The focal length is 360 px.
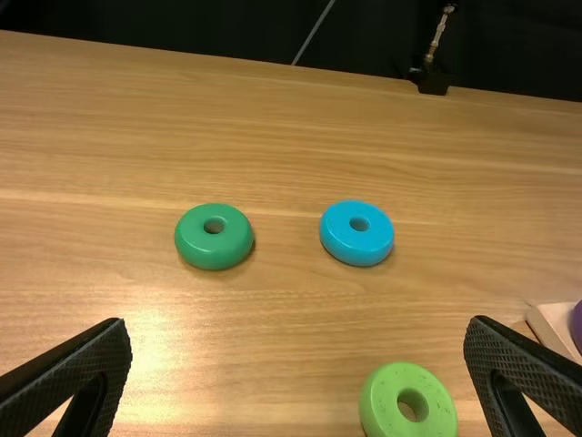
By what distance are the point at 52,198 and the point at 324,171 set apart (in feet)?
0.801

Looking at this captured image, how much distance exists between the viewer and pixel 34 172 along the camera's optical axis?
30.7cm

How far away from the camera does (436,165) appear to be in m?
0.410

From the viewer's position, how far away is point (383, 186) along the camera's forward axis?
0.364 meters

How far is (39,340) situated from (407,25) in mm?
651

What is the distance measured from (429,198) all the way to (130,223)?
0.918 ft

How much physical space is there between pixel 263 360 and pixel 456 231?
8.50 inches

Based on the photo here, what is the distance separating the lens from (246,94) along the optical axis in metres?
0.473

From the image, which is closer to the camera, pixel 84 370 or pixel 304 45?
pixel 84 370

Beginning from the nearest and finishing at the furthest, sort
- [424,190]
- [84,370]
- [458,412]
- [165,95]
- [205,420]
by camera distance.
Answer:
[84,370] → [205,420] → [458,412] → [424,190] → [165,95]

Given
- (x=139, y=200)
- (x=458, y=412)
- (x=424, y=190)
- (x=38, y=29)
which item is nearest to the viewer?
(x=458, y=412)

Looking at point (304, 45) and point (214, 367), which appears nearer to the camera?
point (214, 367)

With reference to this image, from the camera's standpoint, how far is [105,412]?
0.070 m

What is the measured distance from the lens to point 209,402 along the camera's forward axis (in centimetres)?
19.3

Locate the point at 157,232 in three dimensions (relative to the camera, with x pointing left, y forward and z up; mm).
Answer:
(107, 277, -12)

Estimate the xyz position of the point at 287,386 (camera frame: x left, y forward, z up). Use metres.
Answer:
(0.004, 0.205, -0.098)

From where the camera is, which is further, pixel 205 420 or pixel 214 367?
pixel 214 367

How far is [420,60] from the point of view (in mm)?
581

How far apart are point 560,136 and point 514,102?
0.107 metres

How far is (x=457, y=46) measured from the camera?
680mm

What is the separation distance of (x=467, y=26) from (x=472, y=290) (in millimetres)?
590

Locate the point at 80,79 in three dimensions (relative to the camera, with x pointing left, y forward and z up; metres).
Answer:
(0.267, 0.439, 0.171)

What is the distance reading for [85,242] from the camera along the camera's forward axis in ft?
0.853
